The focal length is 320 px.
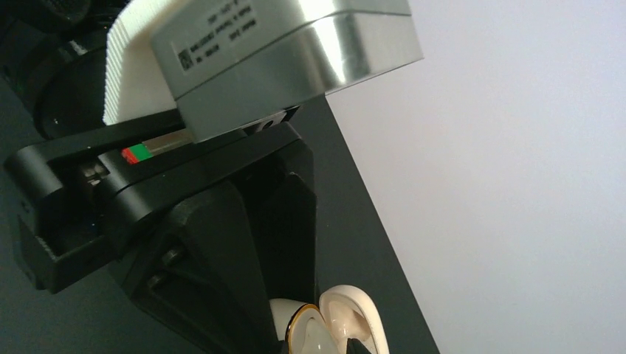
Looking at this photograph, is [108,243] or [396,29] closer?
[396,29]

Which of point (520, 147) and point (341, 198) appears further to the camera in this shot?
point (341, 198)

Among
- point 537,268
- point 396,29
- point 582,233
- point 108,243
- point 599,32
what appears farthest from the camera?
point 537,268

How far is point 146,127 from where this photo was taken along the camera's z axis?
85mm

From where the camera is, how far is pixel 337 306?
0.13 m

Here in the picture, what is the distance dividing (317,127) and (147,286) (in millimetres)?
676

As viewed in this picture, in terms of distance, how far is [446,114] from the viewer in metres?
0.67

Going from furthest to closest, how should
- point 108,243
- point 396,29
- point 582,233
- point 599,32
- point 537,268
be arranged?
point 537,268, point 582,233, point 599,32, point 108,243, point 396,29

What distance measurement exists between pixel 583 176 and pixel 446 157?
229 millimetres

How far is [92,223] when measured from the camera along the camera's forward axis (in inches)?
3.32

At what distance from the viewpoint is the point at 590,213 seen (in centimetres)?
53.5

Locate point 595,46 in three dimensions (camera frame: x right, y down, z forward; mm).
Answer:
(458, -211, 506)

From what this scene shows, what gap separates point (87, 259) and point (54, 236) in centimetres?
1.1

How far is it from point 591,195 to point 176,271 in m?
0.67

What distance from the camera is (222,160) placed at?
0.307ft

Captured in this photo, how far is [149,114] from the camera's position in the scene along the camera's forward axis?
0.290 feet

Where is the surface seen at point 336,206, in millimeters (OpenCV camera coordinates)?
(57, 61, 680)

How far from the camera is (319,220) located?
62.4 cm

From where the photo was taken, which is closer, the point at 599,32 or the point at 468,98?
the point at 599,32

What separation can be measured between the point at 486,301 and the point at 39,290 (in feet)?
2.42

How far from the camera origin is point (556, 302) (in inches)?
22.85

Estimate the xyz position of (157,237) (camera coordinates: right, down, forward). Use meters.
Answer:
(-0.041, 0.016, 0.085)

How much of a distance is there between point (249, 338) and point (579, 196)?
654mm
